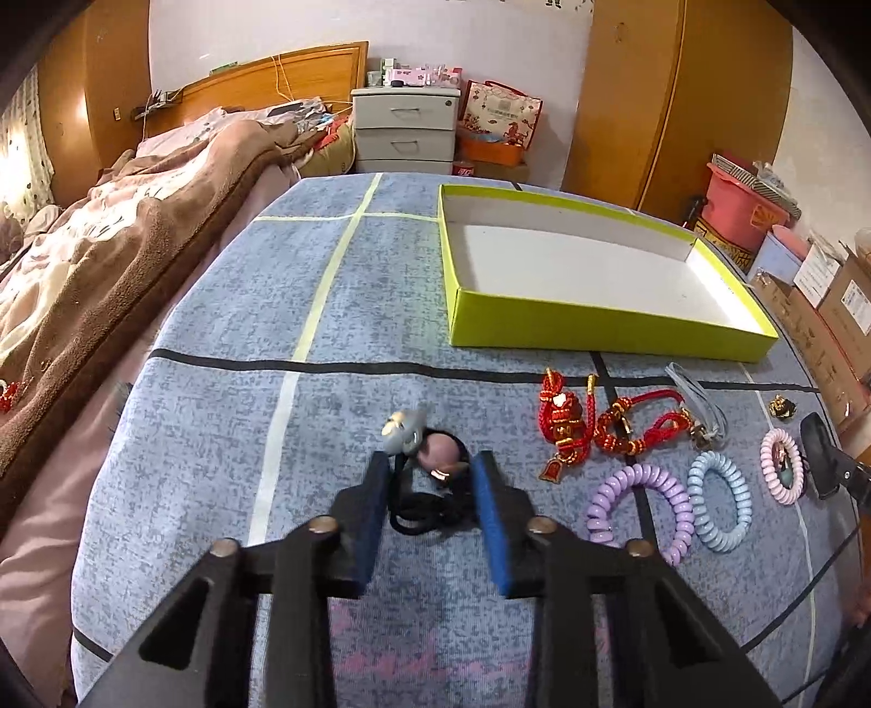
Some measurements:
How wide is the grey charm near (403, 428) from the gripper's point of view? 1.6 centimeters
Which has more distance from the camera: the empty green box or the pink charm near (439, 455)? the empty green box
